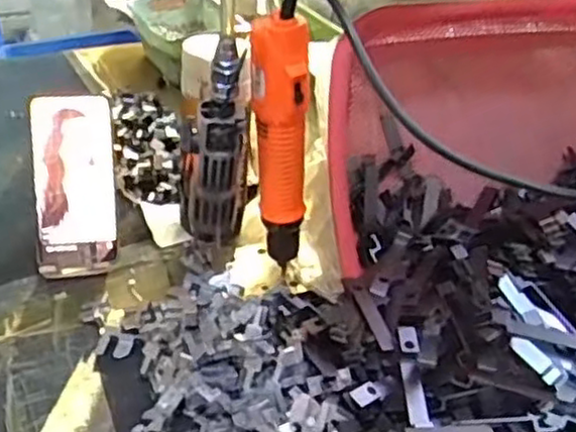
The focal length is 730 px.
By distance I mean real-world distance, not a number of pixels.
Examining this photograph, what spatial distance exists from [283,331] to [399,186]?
0.705ft

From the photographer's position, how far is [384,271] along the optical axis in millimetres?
648

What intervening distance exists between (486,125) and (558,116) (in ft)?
0.262

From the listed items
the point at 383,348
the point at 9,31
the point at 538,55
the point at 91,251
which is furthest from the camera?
the point at 9,31

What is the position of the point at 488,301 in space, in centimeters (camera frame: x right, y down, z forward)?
(16.9, 7.2, 61.1)

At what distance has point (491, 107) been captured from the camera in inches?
32.72

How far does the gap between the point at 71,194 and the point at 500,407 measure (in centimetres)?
43.1

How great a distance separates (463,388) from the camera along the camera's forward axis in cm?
56.3

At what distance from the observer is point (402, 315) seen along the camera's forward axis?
0.621m

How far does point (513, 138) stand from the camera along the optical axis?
829mm

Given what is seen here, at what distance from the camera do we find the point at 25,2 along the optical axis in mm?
2661

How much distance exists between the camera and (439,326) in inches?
23.97

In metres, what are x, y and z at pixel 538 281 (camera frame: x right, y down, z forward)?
(0.223, 0.058, 0.647)

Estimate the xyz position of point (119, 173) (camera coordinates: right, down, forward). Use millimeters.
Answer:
(-200, -51, 868)

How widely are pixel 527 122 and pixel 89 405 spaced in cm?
54.9

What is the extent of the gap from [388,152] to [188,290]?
0.812 ft

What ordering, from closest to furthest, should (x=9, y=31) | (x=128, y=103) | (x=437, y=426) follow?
(x=437, y=426) < (x=128, y=103) < (x=9, y=31)

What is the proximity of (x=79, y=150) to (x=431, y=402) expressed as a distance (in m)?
0.396

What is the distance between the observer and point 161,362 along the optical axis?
60.1 cm

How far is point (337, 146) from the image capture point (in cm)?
62.8

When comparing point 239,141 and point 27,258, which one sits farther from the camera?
point 27,258

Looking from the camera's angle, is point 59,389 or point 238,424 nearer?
point 238,424

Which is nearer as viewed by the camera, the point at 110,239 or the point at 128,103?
the point at 110,239
